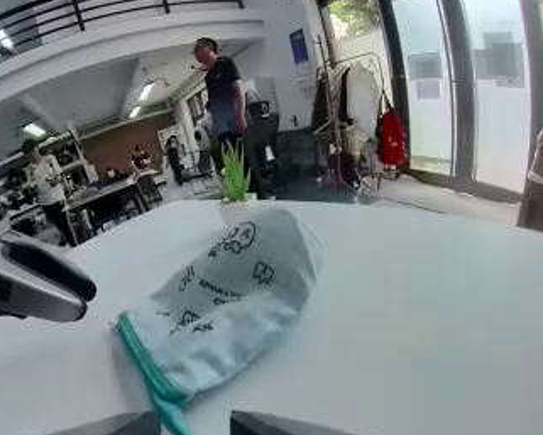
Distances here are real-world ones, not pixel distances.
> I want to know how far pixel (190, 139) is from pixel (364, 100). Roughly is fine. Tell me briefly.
roughly 10 ft
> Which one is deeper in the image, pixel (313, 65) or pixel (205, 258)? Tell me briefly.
It would be pixel (313, 65).
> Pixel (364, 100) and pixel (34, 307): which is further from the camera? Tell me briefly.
The farther one is pixel (364, 100).
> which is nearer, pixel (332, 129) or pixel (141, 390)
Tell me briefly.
Going with pixel (141, 390).
